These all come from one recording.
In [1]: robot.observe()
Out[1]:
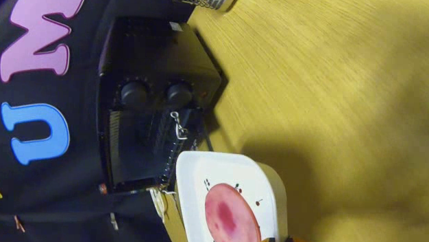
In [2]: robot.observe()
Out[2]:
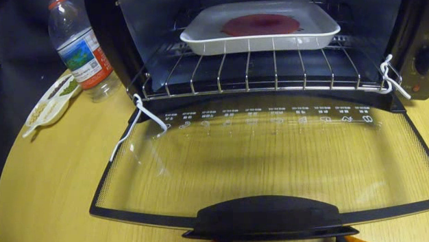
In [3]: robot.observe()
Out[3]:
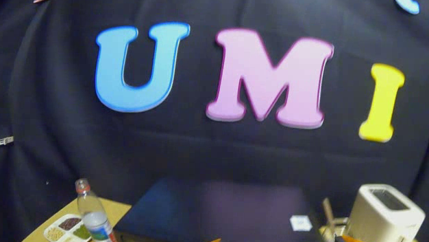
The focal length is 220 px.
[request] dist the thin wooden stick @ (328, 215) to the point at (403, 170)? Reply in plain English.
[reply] My estimate is 51.4 cm.
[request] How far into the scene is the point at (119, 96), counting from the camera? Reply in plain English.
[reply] It's roughly 72.2 cm from the lens.
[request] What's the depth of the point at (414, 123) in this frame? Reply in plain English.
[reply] Around 62.9 cm.
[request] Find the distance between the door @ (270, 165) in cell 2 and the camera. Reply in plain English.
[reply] I'd say 18.6 cm.
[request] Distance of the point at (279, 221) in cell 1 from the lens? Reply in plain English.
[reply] The camera is 12.8 cm from the point at (279, 221) in cell 1.
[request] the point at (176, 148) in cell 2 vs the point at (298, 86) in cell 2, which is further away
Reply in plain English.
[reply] The point at (176, 148) in cell 2 is further away.
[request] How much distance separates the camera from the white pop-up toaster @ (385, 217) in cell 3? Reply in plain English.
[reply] Depth: 30.3 cm.
